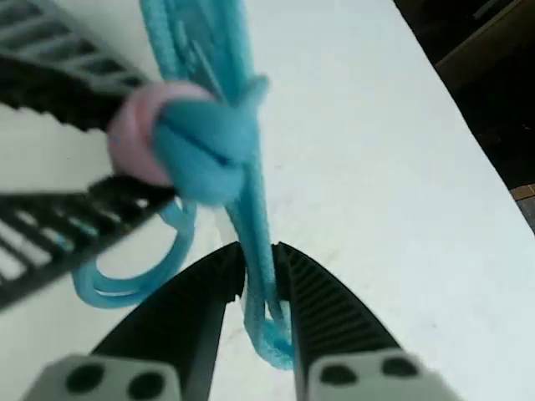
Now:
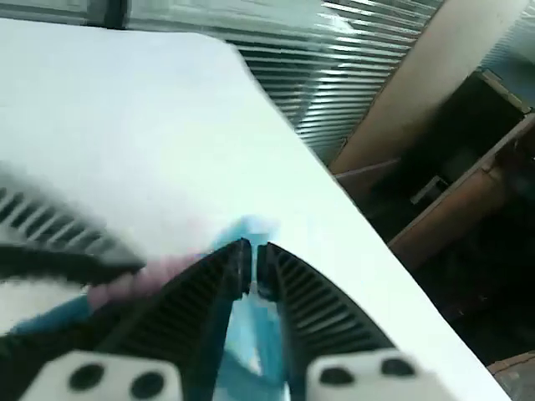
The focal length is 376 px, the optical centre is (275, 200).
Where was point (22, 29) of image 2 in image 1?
out of view
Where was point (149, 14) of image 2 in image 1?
out of view
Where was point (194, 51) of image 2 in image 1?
out of view
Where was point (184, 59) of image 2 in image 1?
out of view
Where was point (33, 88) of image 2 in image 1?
out of view
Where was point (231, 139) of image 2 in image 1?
out of view
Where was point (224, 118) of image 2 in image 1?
out of view
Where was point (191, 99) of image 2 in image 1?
out of view
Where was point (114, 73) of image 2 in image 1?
out of view
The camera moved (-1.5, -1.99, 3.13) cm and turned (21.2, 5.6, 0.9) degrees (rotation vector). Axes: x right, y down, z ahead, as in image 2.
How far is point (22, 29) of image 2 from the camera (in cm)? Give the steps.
Same point in image 1: out of view, so can't triangulate
Depth: about 42.2 cm
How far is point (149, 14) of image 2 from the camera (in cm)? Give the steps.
Same point in image 1: out of view, so can't triangulate
Depth: about 54.5 cm
